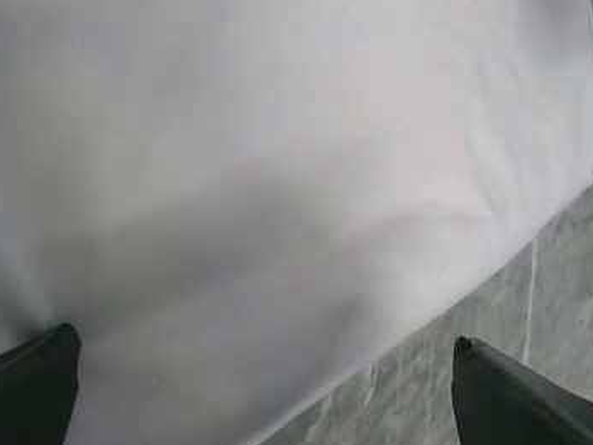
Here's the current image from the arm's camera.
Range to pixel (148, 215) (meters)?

0.158 m.

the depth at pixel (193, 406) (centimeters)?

17.7 cm.

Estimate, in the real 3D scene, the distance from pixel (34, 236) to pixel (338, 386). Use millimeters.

115 mm.

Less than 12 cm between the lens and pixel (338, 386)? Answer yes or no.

No.

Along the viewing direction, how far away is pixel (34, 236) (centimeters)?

14.5 cm.

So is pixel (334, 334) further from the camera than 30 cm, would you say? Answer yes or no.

No.

